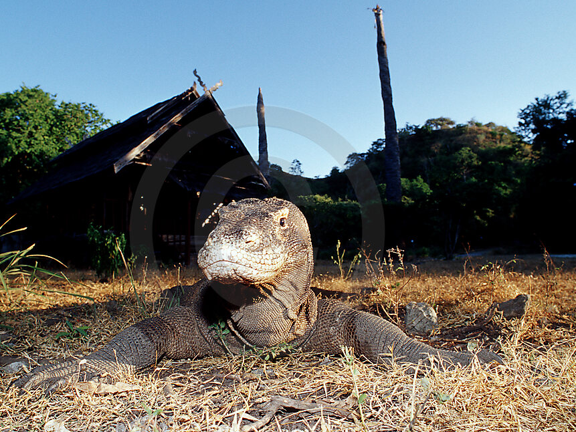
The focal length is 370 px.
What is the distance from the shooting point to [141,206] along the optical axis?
1164 centimetres

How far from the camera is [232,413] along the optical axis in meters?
1.58

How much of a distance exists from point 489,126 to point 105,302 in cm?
5087

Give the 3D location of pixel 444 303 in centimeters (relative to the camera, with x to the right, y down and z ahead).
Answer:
(166, 94, 414)

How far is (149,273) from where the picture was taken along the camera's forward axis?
7.31 metres

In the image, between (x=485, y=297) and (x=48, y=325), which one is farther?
(x=485, y=297)

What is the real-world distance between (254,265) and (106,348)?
50.7 inches

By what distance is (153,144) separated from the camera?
37.3 feet

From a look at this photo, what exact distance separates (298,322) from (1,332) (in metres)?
2.74

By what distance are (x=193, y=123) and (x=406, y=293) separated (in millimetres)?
10303

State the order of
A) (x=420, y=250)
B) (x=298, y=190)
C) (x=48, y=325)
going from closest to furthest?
(x=48, y=325), (x=420, y=250), (x=298, y=190)

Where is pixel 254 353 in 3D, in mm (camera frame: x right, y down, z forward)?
(-220, 885, 2386)

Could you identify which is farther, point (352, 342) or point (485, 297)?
point (485, 297)

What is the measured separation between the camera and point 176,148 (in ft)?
39.5

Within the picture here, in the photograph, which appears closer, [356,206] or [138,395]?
[138,395]

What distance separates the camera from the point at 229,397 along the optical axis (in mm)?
1800

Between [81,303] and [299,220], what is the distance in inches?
137

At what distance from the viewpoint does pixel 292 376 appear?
2144 mm

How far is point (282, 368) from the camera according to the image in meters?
2.27

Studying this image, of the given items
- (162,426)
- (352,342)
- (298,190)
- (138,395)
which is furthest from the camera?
(298,190)

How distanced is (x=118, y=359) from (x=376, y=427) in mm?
1559

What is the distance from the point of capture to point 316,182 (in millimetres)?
25293

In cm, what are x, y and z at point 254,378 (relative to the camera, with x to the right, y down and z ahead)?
(-19, 92, 211)
